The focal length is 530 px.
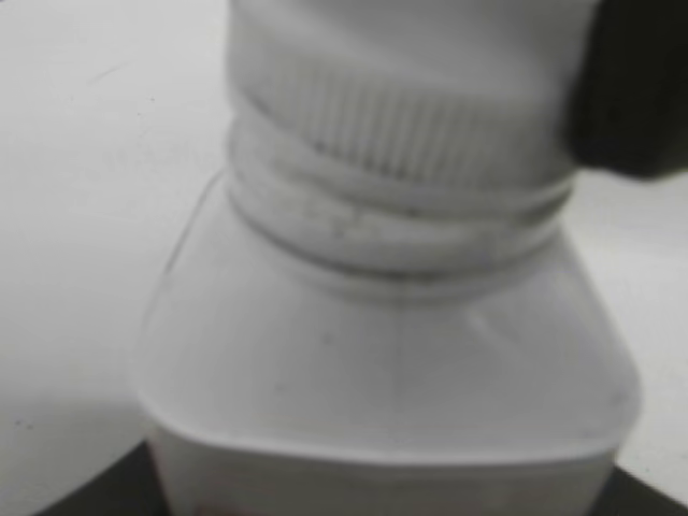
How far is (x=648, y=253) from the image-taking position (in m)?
0.22

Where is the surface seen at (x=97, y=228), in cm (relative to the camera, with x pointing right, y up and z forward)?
(-9.7, 0.5, 20.9)

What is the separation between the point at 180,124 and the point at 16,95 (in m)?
0.09

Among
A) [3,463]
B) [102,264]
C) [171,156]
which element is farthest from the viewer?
[171,156]

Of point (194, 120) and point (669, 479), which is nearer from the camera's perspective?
point (669, 479)

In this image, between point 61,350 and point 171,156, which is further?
point 171,156

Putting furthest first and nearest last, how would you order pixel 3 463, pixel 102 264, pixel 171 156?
pixel 171 156 → pixel 102 264 → pixel 3 463

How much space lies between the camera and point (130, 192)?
23.1 cm

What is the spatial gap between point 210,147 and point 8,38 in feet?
0.61

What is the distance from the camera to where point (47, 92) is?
294mm

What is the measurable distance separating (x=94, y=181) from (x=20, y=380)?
115mm

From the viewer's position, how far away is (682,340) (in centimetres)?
18.8

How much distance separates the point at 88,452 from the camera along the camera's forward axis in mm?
128

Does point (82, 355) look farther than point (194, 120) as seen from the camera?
No

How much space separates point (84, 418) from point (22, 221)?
10.5 centimetres

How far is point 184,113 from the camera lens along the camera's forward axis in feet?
0.95

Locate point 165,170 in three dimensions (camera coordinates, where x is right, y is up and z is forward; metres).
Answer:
(-0.083, 0.033, 0.247)

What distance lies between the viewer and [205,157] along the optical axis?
0.26m

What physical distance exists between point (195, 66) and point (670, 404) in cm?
30.1

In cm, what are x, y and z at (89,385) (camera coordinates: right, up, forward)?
(-6.8, -3.9, 14.3)

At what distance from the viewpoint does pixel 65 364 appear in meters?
0.15

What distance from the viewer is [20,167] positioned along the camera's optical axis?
236 millimetres

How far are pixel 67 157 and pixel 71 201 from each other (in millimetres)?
38
